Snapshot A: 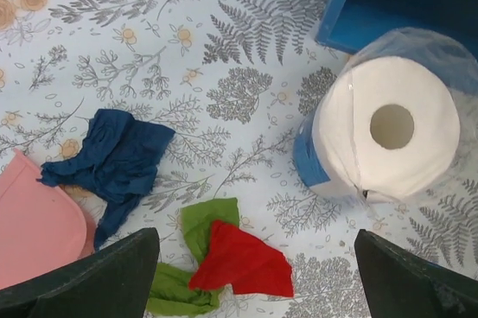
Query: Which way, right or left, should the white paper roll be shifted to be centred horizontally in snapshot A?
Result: left
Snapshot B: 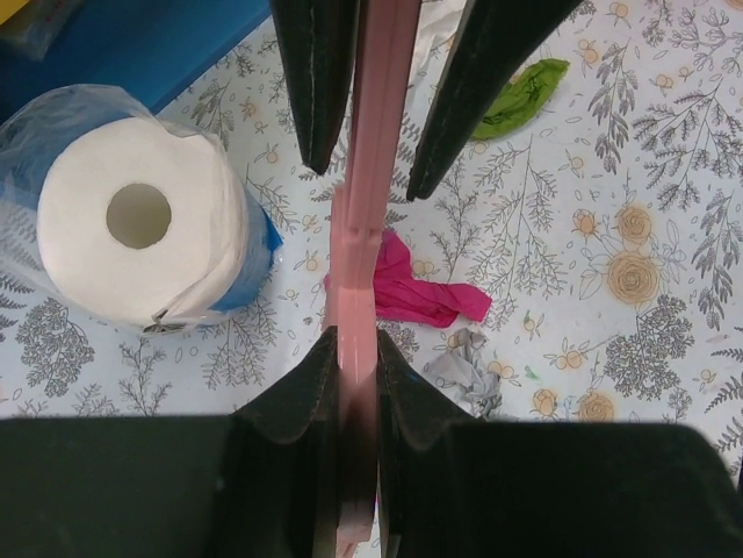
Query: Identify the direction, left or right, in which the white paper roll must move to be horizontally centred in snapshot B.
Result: right
